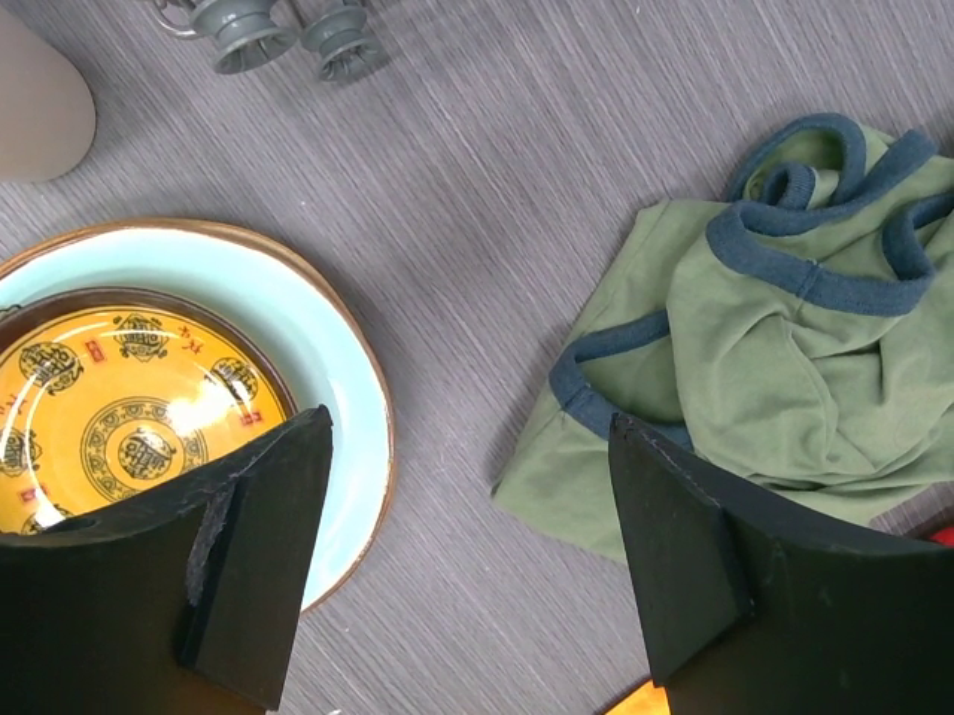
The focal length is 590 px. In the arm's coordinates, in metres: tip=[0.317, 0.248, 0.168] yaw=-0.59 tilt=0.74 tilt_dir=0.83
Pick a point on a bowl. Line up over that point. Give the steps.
Bowl: pixel (130, 386)
Going straight down, the gripper lands at: (433, 349)
Gap right in the image ~ -0.136 m
Gap up in the image ~ -0.012 m
Image right, in the arm's axes = (cos(yaw), sin(yaw)) = (cos(-0.59), sin(-0.59)) = (0.831, -0.556)
Image up, in the arm's axes = (-sin(yaw), cos(yaw)) = (0.556, 0.831)
Move = gap right * image right + gap up * image up = -0.136 * (0.831, -0.556) + (-0.012) * (0.556, 0.831) = (-0.120, 0.066) m
New position = tip + move = (0.317, 0.248) + (-0.120, 0.066) = (0.197, 0.314) m
Length of the move = sqrt((-0.120)**2 + 0.066**2) = 0.137 m
Lined up before the move (within 0.02 m)? 0.137 >= 0.02, so no
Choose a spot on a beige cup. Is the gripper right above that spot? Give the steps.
Beige cup: pixel (48, 115)
Going straight down, the gripper lands at: (433, 349)
Gap right in the image ~ -0.148 m
Gap up in the image ~ 0.097 m
Image right, in the arm's axes = (cos(yaw), sin(yaw)) = (cos(-0.59), sin(-0.59)) = (0.831, -0.556)
Image up, in the arm's axes = (-sin(yaw), cos(yaw)) = (0.556, 0.831)
Move = gap right * image right + gap up * image up = -0.148 * (0.831, -0.556) + 0.097 * (0.556, 0.831) = (-0.069, 0.163) m
New position = tip + move = (0.317, 0.248) + (-0.069, 0.163) = (0.248, 0.411) m
Length of the move = sqrt((-0.069)**2 + 0.163**2) = 0.177 m
Lined up (within 0.02 m)? 0.177 >= 0.02, so no
